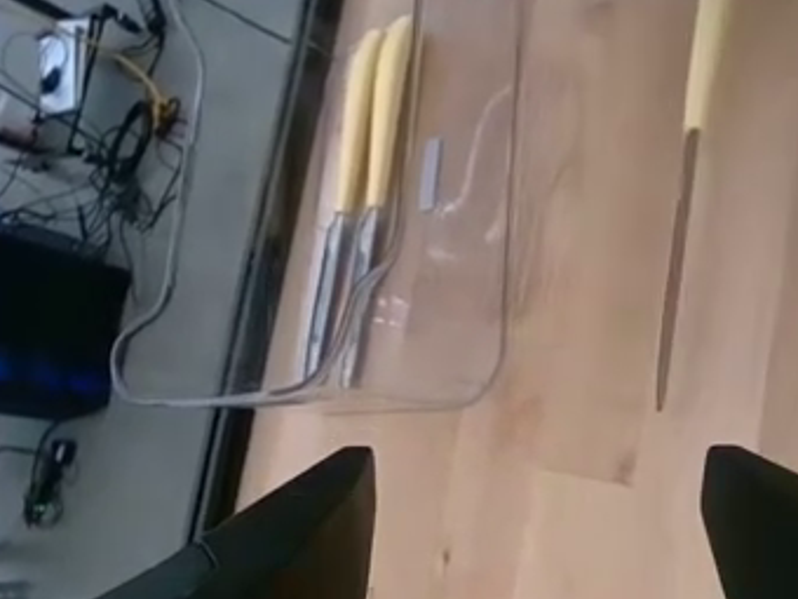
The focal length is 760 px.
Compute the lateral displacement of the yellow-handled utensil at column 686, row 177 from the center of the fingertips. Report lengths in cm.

8.0 centimeters right.

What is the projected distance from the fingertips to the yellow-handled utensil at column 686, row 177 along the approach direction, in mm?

About 226 millimeters.

